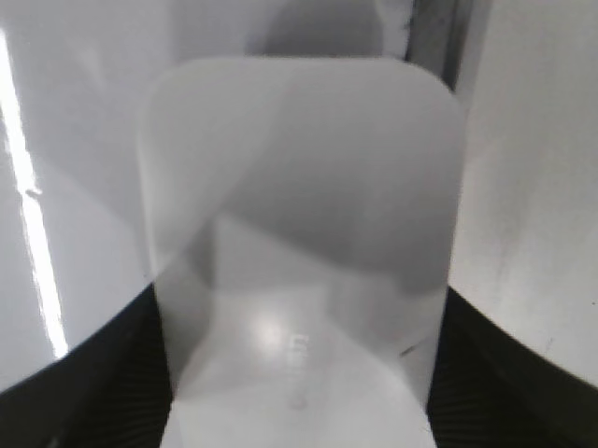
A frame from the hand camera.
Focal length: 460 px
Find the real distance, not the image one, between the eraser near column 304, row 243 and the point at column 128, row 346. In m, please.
0.037 m

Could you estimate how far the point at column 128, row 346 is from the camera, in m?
0.084 m

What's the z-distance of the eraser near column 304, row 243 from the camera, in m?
0.091 m

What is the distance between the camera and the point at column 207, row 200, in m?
0.089 m

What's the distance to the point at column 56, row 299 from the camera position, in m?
0.148 m

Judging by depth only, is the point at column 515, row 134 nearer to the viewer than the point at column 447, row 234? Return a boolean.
false

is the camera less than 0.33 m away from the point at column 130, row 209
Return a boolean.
true

